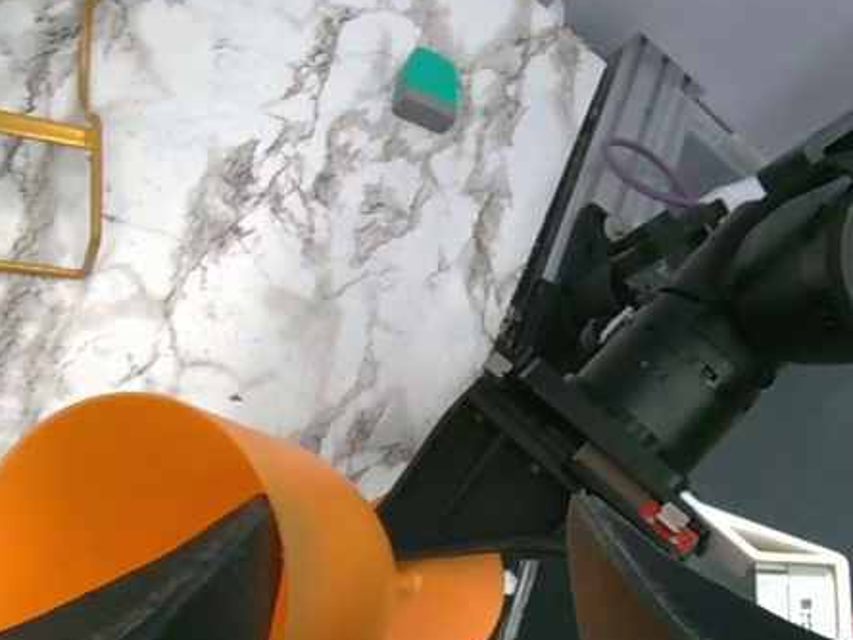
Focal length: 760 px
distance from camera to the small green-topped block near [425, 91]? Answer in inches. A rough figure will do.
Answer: It's about 21 in away.
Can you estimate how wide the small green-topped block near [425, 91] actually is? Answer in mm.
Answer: Probably around 45 mm.
